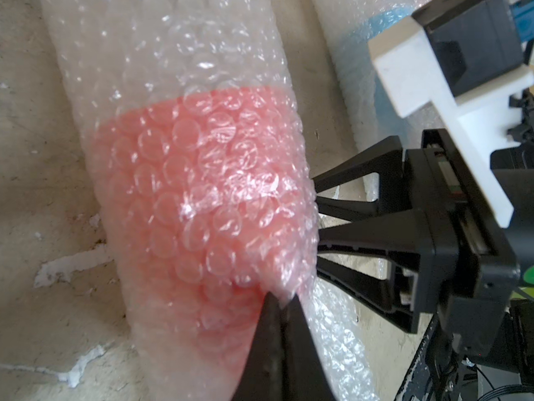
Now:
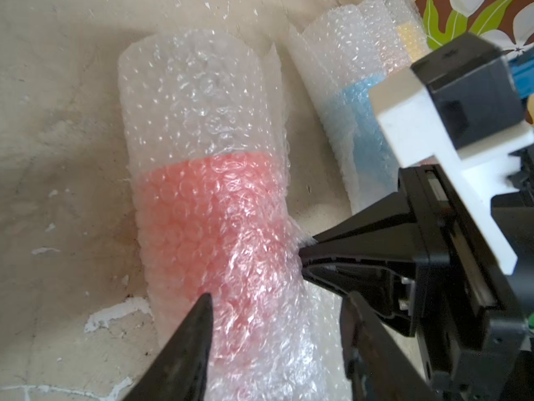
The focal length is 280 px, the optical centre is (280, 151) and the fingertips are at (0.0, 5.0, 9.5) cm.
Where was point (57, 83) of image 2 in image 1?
out of view
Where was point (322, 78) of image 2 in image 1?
[345, 2]
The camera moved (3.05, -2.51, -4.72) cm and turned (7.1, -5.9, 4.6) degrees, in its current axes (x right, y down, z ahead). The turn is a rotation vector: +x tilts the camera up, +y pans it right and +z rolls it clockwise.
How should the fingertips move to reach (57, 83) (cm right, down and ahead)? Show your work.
Same point in image 1: out of view, so can't triangulate
Estimated depth ≈ 19.9 cm
Right of the camera ≈ -15.9 cm
Down from the camera ≈ -4.5 cm
Offset = (right, down, depth) − fingertips = (-15.9, -4.5, 19.9) − (0.0, 5.0, 9.5) = (-15.9, -9.5, 10.4) cm
Between the fingers? no
